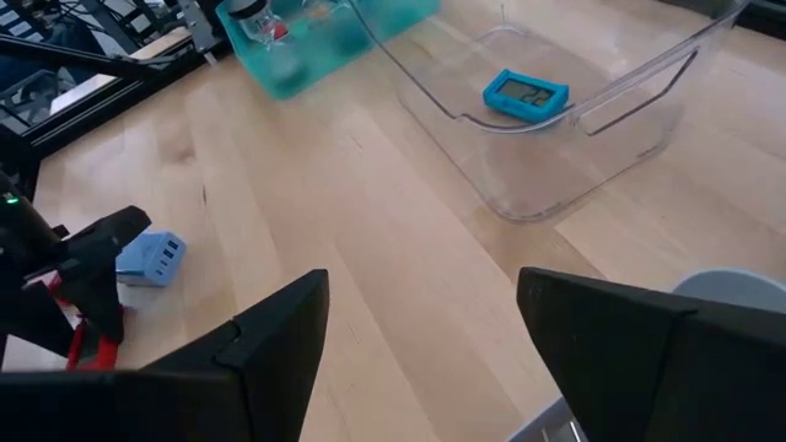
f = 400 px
(1) Must the end effector translate rightward to align with the blue charger seen at [149, 259]?
Solution: no
(2) If we only count the gripper's forward direction, how far is the small digital display seen at [520, 91] from the fingertips? Give it in centimeters.
Solution: Roughly 26.7 centimetres.
(3) In the gripper frame, how far must I translate up or down so I'm aligned with the small digital display seen at [520, 91]? Give it in centimeters.
Solution: Around 3.7 centimetres up, I think.
(4) How far laterally do the gripper fingers have to travel to be aligned with the small digital display seen at [520, 91]? Give it in centimeters.
Solution: Best guess: 10.0 centimetres right.
(5) How far ahead along the tool axis is the blue charger seen at [149, 259] from the TCP? Give it in centimeters.
Solution: 22.0 centimetres more.
